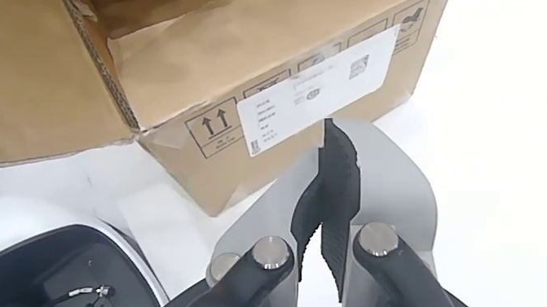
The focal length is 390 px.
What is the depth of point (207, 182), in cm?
29.3
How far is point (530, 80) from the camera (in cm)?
41.4
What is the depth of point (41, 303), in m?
0.665
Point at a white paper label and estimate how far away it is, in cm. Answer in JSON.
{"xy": [308, 97], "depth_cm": 27.9}
